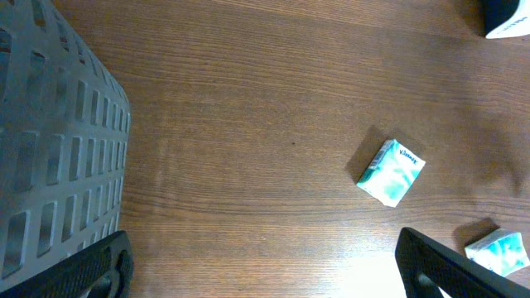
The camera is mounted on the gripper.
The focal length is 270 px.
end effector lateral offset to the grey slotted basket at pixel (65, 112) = left by 11.2 cm
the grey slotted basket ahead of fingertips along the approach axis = 7.2 cm
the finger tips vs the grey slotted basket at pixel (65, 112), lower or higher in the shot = lower
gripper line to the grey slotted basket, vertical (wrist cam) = up by 2.6 cm
